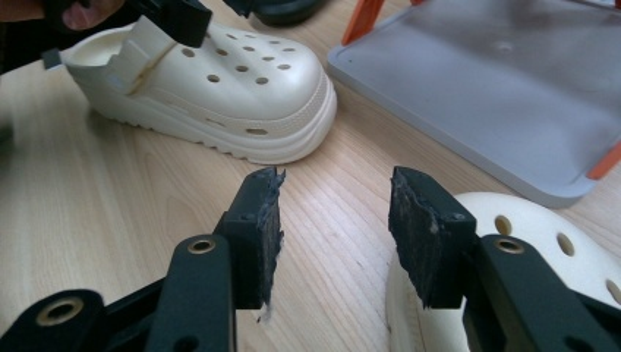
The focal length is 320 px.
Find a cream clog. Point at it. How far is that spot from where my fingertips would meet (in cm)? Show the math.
Where the fingertips would meet: at (334, 200), depth ≈ 11.2 cm
Cream clog: at (238, 94), depth ≈ 21.7 cm
Forward = object depth − fingertip depth = 21.7 − 11.2 = 10.5 cm
Right of the fingertips ≈ -5.7 cm
Down from the fingertips ≈ -6.4 cm
Straight-line distance = √(forward² + right² + down²) = √(10.5² + (-5.7)² + (-6.4)²) = 13.6 cm
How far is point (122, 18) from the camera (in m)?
0.43
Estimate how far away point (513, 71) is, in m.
0.28
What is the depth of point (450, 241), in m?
0.07
